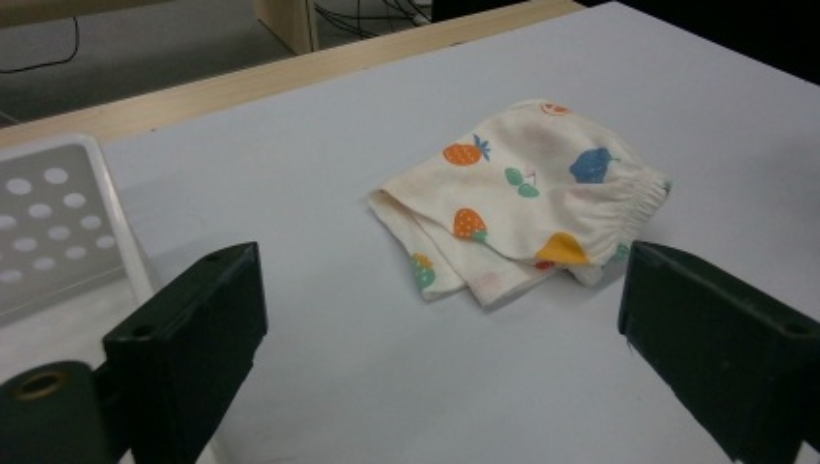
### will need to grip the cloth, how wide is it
6.2in.

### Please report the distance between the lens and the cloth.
11.4in.

